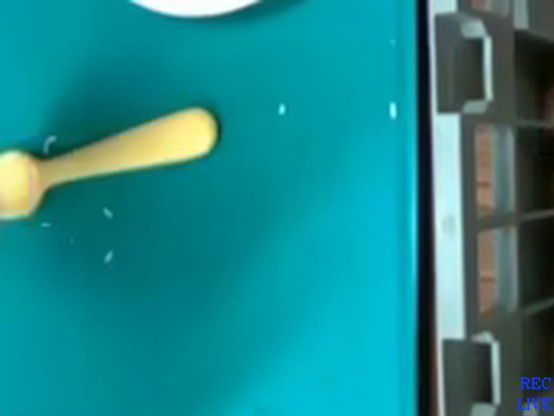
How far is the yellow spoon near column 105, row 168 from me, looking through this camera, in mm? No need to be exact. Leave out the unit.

473

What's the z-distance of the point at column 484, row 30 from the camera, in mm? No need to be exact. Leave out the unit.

276

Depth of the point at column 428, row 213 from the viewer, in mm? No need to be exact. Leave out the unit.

379

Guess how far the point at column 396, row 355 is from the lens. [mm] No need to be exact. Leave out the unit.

390

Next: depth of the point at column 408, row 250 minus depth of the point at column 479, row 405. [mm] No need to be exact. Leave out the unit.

113

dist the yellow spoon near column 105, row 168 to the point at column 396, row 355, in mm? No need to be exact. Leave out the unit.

173

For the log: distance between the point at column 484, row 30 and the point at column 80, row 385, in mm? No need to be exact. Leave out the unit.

313

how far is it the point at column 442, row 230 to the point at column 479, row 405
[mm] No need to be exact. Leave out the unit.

54

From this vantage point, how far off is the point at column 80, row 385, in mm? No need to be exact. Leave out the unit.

505

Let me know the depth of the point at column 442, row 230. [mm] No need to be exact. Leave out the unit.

266

